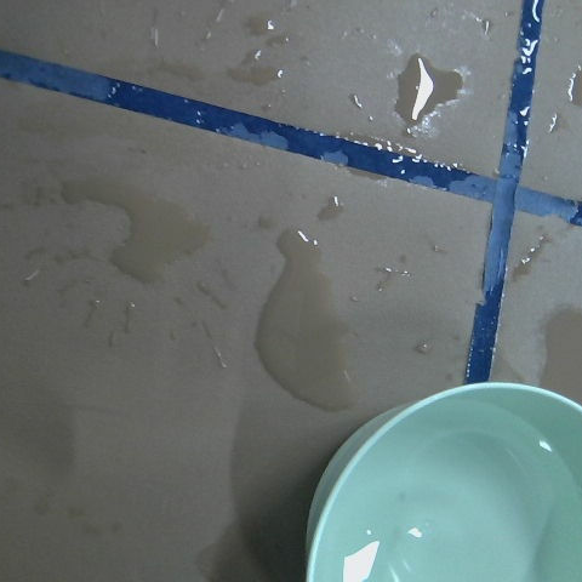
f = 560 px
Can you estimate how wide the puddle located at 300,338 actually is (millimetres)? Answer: 31 mm
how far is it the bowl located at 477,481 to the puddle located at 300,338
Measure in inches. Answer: 3.4 in
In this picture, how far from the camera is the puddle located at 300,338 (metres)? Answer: 0.211 m
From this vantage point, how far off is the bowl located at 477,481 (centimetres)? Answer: 21.3 cm
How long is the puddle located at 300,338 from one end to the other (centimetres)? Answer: 6.5 cm
